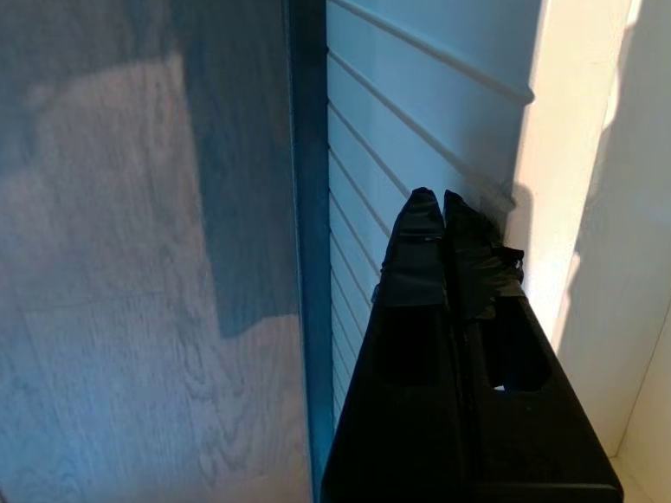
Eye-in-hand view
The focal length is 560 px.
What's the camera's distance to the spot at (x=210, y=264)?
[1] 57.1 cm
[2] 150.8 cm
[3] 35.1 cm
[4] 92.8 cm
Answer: 1
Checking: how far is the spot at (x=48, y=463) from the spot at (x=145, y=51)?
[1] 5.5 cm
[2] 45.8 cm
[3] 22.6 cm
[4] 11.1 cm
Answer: 2
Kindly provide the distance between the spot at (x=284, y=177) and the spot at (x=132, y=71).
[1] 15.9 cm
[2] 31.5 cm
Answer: 1
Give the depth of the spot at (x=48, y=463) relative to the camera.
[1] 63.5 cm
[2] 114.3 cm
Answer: 1
